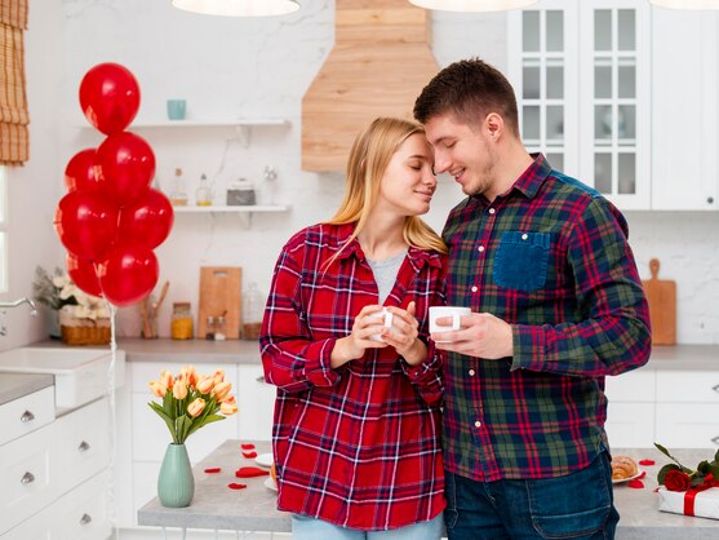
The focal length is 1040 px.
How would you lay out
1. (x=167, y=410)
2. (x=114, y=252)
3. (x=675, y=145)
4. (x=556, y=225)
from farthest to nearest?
(x=675, y=145)
(x=114, y=252)
(x=167, y=410)
(x=556, y=225)

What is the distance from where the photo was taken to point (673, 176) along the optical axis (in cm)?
430

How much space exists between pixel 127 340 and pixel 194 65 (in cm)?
134

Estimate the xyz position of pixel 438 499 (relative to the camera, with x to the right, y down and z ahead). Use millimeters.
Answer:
(165, 480, 2178)

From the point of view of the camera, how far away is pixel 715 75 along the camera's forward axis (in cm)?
425

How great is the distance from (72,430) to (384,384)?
2.31m

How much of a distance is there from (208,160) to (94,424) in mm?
1390

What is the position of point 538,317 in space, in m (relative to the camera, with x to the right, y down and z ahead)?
(0.36, 0.10, 2.10)

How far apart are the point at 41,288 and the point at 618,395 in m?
2.61

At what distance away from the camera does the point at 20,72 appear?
4567mm

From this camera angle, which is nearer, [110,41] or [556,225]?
[556,225]

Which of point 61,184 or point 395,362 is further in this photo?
point 61,184

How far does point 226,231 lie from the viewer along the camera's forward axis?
16.4 feet

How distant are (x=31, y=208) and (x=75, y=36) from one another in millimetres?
886

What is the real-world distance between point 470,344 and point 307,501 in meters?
0.53

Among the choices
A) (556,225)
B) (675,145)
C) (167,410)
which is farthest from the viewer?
(675,145)

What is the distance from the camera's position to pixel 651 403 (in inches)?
166

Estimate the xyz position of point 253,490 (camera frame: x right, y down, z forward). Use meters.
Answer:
(-0.25, 0.53, 2.49)

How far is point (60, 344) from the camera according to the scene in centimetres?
473

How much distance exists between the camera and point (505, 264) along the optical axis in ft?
6.86

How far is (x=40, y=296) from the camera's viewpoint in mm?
4765

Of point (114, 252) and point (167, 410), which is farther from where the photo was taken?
point (114, 252)

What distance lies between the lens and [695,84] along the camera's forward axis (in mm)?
4264
